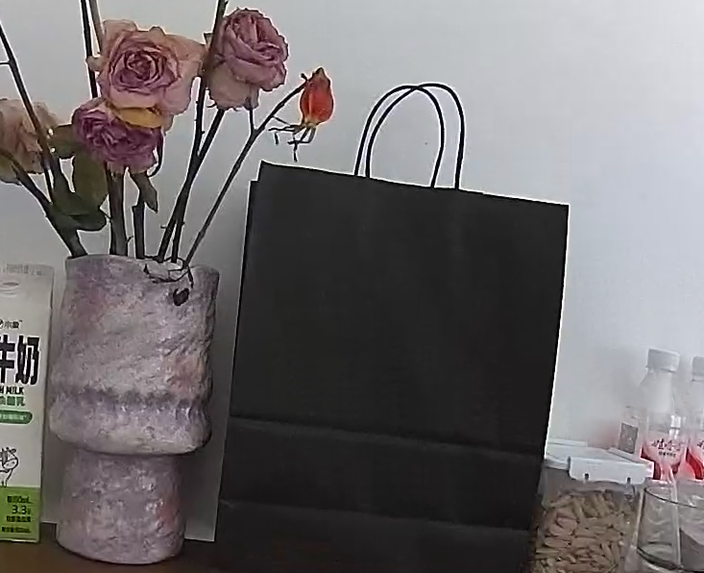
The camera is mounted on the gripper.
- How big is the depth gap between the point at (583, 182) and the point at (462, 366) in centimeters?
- ~13.8 centimetres
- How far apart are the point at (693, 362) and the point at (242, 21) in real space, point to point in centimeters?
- ~52.4 centimetres
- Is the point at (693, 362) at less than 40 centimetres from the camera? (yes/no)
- No
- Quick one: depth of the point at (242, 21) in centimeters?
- ~47.6 centimetres
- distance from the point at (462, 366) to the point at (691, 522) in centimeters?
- ~23.9 centimetres
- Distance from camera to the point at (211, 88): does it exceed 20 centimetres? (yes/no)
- Yes
